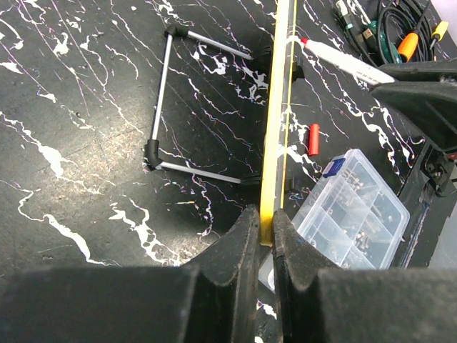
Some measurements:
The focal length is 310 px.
Input: How far are the pincers' tips from the white marker?
(A) 28 centimeters
(B) 60 centimeters
(C) 6 centimeters
(D) 13 centimeters
Output: (D)
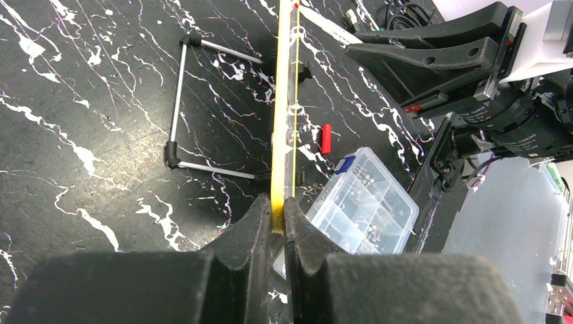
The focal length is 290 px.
Input: How far are the pincers' tips from the red marker located at [325, 148]?
(A) 45 centimeters
(B) 26 centimeters
(C) 15 centimeters
(D) 9 centimeters
Output: (B)
